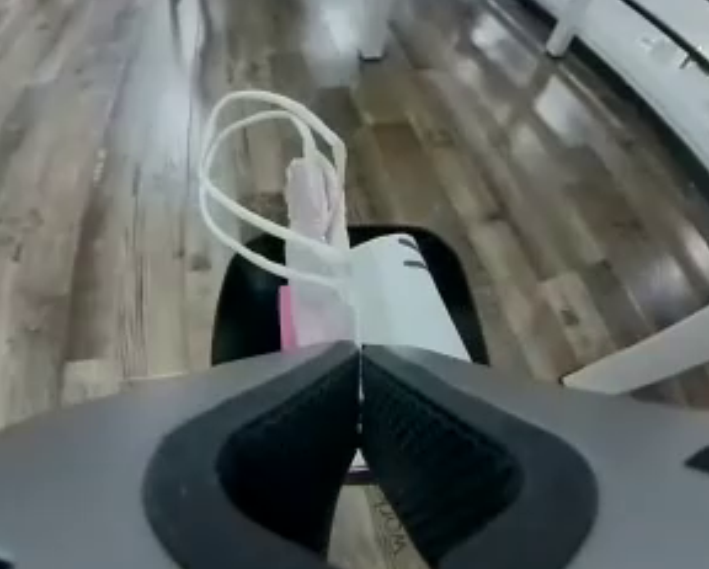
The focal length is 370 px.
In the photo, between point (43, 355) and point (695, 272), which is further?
point (695, 272)

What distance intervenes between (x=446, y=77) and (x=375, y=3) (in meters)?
0.28

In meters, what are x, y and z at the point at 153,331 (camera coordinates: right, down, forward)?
(-0.300, 0.083, 0.548)

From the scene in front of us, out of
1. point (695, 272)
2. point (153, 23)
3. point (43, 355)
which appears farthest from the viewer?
point (153, 23)

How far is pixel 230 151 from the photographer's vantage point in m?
0.69

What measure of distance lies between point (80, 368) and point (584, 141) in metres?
1.18

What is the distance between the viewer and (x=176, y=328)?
554 mm

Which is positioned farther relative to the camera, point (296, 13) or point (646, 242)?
point (296, 13)

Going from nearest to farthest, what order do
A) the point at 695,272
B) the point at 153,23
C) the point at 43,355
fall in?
the point at 43,355
the point at 695,272
the point at 153,23

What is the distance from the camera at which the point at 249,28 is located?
0.87 m

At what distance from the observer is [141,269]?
1.898 feet

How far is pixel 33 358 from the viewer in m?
0.50

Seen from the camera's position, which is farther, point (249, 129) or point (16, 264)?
point (249, 129)

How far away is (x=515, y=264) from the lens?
0.66 metres

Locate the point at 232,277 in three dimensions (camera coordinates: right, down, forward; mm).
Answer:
(-108, -4, 331)

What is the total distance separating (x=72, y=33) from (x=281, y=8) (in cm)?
67.4

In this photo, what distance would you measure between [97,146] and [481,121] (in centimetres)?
88.4

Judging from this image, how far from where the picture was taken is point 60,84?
0.70 m

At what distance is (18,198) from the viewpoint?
58.4 centimetres

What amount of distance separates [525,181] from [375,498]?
0.66 metres

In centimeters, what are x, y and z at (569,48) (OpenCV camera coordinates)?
(80.3, -80.4, 104.7)

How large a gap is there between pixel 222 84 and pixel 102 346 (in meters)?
0.62

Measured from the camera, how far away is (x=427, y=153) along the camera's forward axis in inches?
29.55
